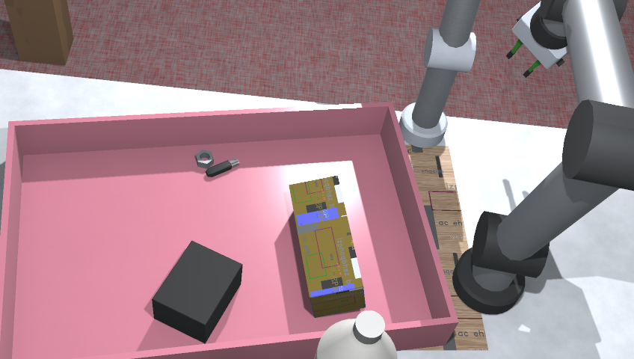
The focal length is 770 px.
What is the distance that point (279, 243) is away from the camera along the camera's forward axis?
1.175 meters

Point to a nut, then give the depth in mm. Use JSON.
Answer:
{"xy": [204, 155], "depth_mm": 1248}

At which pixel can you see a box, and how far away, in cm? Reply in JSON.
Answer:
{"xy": [327, 247], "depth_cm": 109.4}

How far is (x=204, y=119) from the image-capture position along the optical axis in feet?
4.000

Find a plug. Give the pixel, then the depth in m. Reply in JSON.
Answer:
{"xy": [222, 167], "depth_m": 1.232}

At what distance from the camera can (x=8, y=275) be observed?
3.403 feet

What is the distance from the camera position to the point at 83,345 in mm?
1043

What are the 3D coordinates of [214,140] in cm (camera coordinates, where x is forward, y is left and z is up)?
(126.7, 16.7, 6.3)

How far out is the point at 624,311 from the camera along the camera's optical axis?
46.51 inches

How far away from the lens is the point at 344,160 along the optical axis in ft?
4.217

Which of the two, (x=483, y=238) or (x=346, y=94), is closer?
(x=483, y=238)

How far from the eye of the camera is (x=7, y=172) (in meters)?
1.107

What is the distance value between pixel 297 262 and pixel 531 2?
75.75 inches

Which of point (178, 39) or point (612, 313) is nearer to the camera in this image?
point (612, 313)

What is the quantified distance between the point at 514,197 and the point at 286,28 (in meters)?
1.402

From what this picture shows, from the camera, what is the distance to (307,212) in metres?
1.130

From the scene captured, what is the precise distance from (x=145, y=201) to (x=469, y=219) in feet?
1.689

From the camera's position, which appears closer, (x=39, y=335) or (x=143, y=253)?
(x=39, y=335)

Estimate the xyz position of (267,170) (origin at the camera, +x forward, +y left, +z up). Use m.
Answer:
(1.254, 0.081, 0.015)

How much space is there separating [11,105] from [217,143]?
34.5 cm
